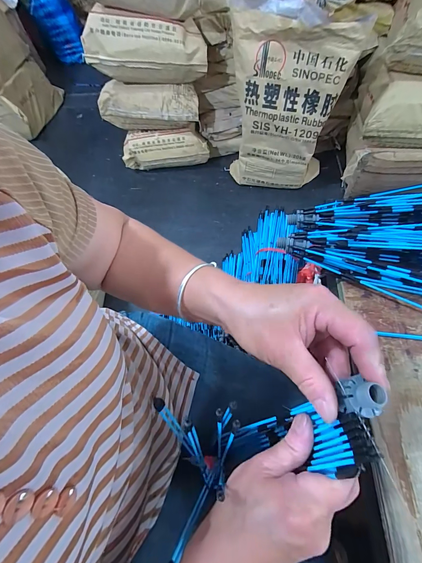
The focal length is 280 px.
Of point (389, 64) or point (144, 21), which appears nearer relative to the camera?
point (389, 64)

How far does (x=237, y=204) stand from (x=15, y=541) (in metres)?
1.516

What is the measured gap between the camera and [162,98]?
4.448 ft

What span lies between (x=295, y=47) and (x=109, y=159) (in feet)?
4.752

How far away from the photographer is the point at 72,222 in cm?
22.7

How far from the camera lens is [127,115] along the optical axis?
144.5 centimetres

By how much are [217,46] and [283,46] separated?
490 millimetres

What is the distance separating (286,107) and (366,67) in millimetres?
640

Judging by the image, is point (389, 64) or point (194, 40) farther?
point (194, 40)

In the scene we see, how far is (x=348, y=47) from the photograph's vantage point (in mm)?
834

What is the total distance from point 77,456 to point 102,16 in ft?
5.341

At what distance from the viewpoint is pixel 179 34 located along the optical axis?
112.4 centimetres

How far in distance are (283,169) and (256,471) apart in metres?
1.393

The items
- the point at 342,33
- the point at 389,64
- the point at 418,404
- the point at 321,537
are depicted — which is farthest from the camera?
the point at 389,64

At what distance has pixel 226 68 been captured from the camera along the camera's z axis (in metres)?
1.359

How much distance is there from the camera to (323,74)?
3.052ft

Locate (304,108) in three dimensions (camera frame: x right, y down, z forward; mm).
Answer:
(392, -721, 1048)

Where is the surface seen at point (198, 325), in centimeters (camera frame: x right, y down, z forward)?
(-1.7, 7.1, 48.6)

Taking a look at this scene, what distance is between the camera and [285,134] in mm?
1163

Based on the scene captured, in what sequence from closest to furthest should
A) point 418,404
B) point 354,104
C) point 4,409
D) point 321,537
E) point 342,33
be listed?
1. point 4,409
2. point 321,537
3. point 418,404
4. point 342,33
5. point 354,104

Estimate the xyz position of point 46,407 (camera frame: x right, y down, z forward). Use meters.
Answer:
(-0.088, 0.067, 0.167)

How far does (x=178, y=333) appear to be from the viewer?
45.0 centimetres
